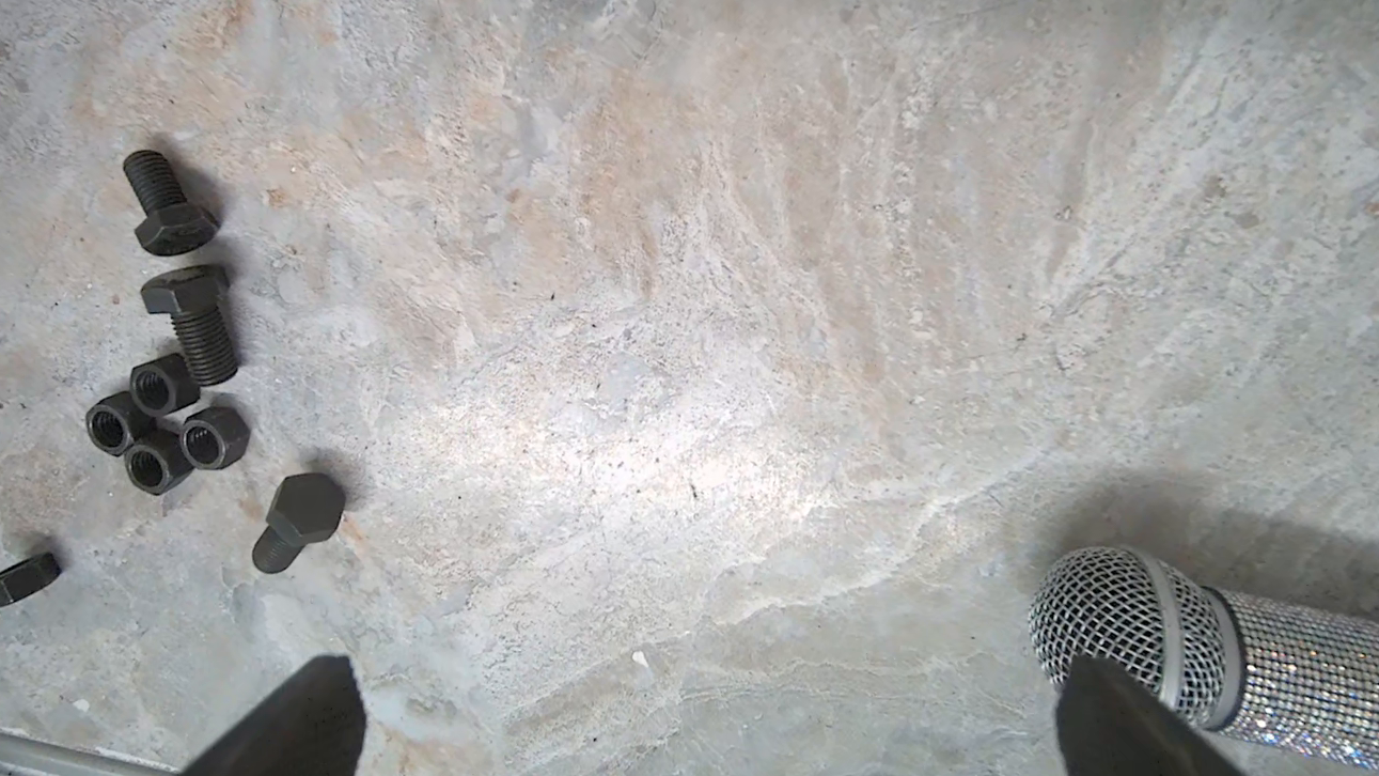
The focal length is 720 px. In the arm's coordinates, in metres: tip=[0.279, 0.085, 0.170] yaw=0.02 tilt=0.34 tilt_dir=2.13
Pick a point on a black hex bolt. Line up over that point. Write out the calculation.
Black hex bolt: pixel (309, 499)
Spot straight below the gripper: (782, 356)
Offset right in the picture: about -0.180 m
Offset up in the picture: about -0.058 m
Picture right, in the arm's axes = (cos(yaw), sin(yaw)) = (cos(0.02), sin(0.02)) = (1.000, 0.020)
Picture up, in the arm's axes = (-sin(yaw), cos(yaw)) = (-0.020, 1.000)
Move = offset right * picture right + offset up * picture up = -0.180 * (1.000, 0.020) + (-0.058) * (-0.020, 1.000) = (-0.179, -0.062) m
Goal = tip + move = (0.279, 0.085) + (-0.179, -0.062) = (0.100, 0.023) m
Length of the move = sqrt((-0.179)^2 + (-0.062)^2) = 0.189 m
Lined up before moving (within 0.02 m)? 0.189 >= 0.02, so no
